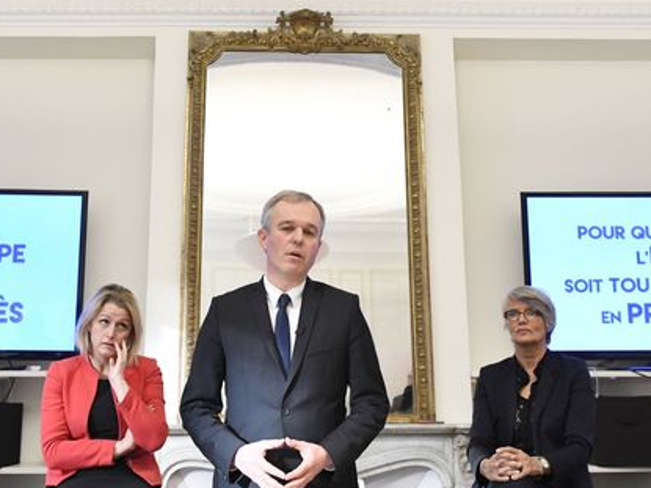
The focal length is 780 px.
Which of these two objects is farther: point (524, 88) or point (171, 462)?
point (524, 88)

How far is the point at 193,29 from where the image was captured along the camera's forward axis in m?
3.92

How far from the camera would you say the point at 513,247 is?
4071 millimetres

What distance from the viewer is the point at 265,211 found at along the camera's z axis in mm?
1857

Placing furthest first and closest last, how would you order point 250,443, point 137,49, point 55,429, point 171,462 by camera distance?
1. point 137,49
2. point 171,462
3. point 55,429
4. point 250,443

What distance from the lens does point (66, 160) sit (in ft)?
13.3

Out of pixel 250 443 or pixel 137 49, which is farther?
pixel 137 49

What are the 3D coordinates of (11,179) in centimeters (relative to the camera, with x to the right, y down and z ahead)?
(-164, -34, 403)

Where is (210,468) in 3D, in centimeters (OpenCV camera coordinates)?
(-51, 100, 351)

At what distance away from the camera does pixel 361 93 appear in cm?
393

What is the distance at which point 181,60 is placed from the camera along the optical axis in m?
3.89

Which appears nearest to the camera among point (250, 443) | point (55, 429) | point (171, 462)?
point (250, 443)

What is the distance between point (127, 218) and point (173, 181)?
42cm

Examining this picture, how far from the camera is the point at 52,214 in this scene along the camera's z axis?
12.1 ft

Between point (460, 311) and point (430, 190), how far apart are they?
61cm

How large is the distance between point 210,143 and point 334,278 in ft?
2.94

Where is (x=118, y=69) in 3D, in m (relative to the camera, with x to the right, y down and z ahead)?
(-1.12, -0.94, 4.17)

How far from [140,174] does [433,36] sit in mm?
1677

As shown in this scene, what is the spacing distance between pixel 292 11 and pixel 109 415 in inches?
91.6

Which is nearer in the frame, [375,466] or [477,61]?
[375,466]

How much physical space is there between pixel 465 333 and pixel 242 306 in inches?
81.7

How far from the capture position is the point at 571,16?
4036 millimetres

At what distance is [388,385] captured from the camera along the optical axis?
364 cm
